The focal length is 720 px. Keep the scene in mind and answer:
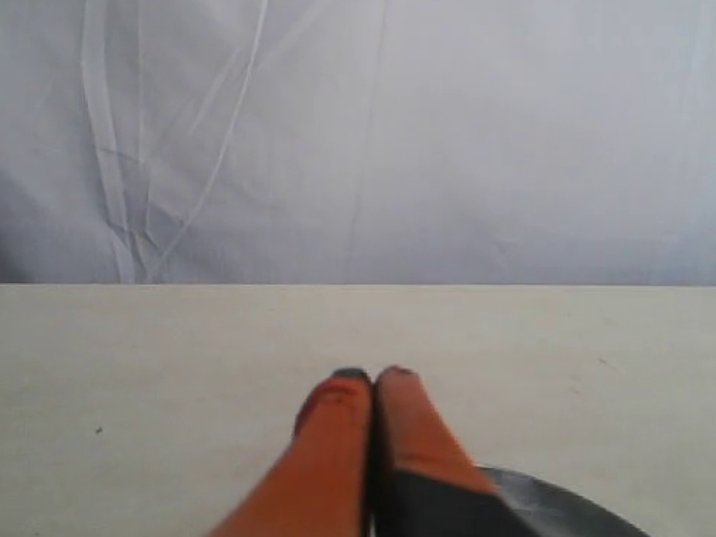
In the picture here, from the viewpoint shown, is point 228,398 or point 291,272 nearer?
point 228,398

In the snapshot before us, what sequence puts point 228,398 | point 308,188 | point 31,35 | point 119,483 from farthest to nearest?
point 308,188 → point 31,35 → point 228,398 → point 119,483

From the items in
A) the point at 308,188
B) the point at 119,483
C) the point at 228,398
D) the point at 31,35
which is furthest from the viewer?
the point at 308,188

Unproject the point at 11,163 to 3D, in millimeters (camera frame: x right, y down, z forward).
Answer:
(-308, -94, 648)

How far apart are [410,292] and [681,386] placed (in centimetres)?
24.9

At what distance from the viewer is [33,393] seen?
463mm

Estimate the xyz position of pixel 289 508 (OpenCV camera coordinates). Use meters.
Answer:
(-0.007, 0.025, 0.077)

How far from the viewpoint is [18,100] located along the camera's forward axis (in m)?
0.629

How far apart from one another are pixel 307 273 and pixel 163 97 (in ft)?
0.796

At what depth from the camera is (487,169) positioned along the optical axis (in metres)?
0.781

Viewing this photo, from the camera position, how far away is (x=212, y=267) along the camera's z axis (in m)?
0.762

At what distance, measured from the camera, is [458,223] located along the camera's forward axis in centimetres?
80.4

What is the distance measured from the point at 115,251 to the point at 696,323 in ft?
1.922

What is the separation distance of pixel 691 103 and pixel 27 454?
72.4 centimetres

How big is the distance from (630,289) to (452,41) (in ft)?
1.102

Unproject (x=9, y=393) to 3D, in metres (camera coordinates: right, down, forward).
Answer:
(-0.215, 0.077, 0.459)

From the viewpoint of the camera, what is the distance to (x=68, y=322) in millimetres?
551

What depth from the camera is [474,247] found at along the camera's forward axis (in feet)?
2.695

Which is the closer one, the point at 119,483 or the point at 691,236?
the point at 119,483

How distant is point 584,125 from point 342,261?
0.996ft

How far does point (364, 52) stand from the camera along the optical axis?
0.702 metres

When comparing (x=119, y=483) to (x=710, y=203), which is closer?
(x=119, y=483)

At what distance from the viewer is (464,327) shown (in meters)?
0.646
